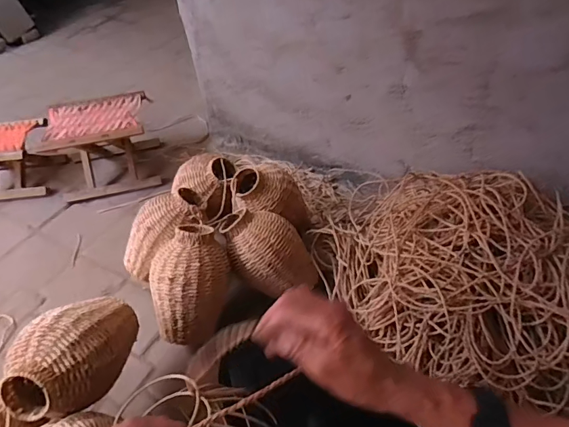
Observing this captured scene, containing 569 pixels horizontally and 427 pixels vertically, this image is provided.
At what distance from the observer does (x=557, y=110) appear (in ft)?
3.42

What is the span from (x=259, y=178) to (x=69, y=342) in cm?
56.4

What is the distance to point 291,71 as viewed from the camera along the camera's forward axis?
1.26m

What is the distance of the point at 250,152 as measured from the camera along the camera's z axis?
1609mm

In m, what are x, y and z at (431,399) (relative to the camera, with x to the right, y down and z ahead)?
(0.117, 0.148, 0.330)

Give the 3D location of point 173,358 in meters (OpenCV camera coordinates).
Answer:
(-0.258, 0.340, 0.994)

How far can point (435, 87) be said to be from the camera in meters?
1.07

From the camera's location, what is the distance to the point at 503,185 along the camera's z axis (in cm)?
100.5

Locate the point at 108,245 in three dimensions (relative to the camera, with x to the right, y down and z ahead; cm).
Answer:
(-53.8, 9.9, 131.4)

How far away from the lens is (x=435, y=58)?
102.2 centimetres

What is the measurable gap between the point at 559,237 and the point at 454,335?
30.9 centimetres

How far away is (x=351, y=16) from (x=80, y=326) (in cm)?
92.8

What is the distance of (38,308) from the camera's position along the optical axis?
116.7cm

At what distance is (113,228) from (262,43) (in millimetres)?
745

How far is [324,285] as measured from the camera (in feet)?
3.41

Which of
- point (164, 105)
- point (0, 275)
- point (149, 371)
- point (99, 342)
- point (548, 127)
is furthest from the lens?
point (164, 105)

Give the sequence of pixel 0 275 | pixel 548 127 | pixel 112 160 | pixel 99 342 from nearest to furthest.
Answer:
1. pixel 99 342
2. pixel 548 127
3. pixel 0 275
4. pixel 112 160

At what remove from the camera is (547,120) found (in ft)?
3.58

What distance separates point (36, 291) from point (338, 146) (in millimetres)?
989

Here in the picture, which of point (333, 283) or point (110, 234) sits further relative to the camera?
point (110, 234)

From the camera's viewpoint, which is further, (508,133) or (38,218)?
(38,218)

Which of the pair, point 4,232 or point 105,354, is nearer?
point 105,354

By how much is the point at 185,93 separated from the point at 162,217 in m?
1.32
